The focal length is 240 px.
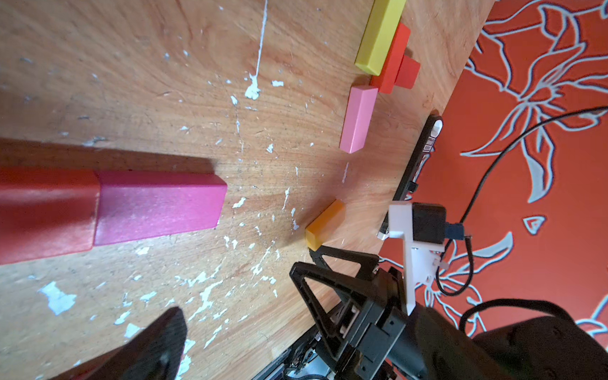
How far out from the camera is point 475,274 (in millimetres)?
603

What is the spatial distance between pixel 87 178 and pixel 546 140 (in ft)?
2.43

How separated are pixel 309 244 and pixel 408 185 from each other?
323 mm

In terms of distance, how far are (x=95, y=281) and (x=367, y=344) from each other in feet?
0.67

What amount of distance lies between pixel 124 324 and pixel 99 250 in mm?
56

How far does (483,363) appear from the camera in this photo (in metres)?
0.07

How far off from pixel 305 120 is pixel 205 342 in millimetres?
205

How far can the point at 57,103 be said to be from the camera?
84mm

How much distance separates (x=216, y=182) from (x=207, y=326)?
0.14 m

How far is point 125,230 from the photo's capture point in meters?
0.11

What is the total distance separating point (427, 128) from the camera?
0.47 metres

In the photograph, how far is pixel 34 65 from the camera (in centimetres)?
7.7

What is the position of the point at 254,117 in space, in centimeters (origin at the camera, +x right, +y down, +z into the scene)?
(-3.2, -4.5, 15.3)

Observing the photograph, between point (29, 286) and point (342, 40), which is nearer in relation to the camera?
point (29, 286)

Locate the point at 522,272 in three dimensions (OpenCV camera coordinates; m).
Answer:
(0.493, 0.176, 0.552)

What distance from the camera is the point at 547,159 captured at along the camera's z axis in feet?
1.69

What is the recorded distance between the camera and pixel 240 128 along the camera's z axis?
14.9 cm

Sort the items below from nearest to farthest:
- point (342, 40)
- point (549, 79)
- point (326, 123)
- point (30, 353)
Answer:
1. point (30, 353)
2. point (342, 40)
3. point (326, 123)
4. point (549, 79)

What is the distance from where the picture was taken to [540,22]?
1.664 ft

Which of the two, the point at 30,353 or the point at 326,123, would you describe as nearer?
the point at 30,353

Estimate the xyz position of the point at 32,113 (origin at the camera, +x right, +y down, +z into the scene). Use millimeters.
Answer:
(-95, -25, 81)

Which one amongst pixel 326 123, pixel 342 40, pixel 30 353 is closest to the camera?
pixel 30 353

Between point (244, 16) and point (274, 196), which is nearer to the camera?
point (244, 16)
